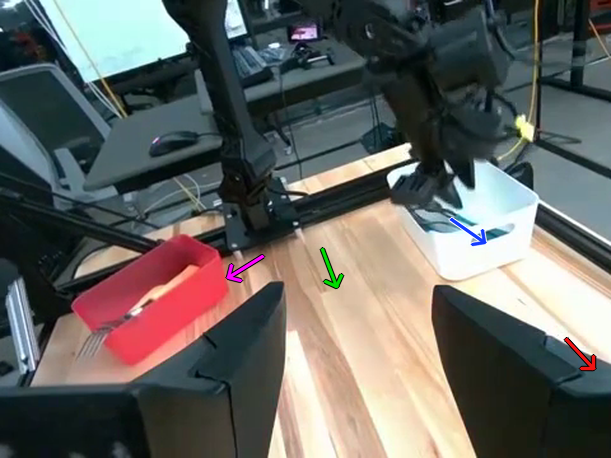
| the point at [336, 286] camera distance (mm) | 569 |
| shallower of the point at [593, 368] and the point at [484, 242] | point at [593, 368] |
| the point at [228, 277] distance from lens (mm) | 655 |
